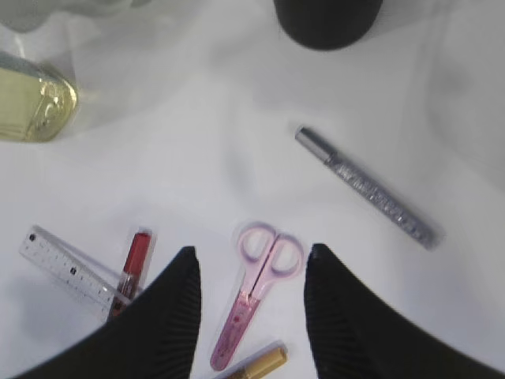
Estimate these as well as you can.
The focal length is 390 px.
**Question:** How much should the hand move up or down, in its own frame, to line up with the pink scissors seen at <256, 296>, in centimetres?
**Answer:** down: 14.3 cm

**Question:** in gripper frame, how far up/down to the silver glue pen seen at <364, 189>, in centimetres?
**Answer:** down: 5.7 cm

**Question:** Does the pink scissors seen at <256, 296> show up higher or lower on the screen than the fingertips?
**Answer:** lower

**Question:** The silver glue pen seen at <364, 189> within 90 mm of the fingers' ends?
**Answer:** no

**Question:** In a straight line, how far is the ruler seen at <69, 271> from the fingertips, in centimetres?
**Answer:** 26.7 cm

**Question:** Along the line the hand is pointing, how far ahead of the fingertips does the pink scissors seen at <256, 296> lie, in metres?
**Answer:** 0.141 m

